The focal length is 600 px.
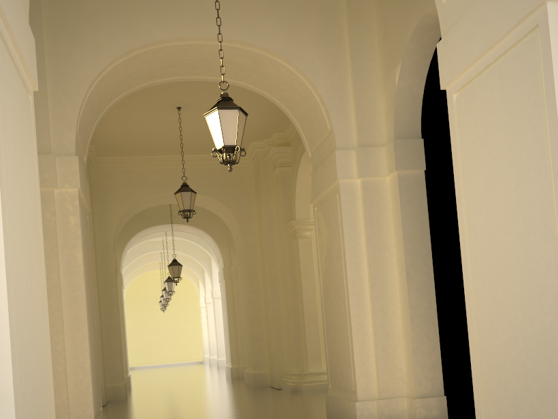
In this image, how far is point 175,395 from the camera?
51.6 ft

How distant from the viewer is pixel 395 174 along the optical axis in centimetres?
857

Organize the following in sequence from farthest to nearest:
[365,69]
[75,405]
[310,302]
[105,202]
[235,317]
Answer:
[235,317] > [105,202] > [310,302] > [365,69] > [75,405]

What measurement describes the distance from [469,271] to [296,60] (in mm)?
4719

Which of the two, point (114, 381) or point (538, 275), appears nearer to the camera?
point (538, 275)

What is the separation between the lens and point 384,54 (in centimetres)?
894

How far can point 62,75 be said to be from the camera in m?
8.22

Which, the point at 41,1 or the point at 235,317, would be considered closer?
the point at 41,1

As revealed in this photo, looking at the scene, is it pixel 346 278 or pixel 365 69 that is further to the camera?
pixel 365 69

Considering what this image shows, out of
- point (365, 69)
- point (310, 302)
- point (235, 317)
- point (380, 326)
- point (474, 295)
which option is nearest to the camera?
point (474, 295)

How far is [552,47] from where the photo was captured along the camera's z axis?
4.40 m

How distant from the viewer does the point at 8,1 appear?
409 centimetres

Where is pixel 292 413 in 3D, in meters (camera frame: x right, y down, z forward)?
(0.27, 3.67, 10.42)

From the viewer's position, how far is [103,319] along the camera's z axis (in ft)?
51.4

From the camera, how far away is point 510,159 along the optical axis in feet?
15.8

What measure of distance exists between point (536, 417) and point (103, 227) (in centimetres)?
1365

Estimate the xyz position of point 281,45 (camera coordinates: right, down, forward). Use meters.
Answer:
(0.02, -2.27, 8.99)

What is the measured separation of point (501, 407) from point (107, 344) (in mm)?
12682

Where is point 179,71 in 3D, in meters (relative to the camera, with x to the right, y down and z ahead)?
(-1.54, -2.09, 9.68)

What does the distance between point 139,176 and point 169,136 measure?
1951 millimetres

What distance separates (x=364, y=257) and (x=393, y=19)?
10.5ft

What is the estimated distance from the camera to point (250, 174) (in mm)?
17439

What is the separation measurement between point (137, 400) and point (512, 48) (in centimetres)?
1305
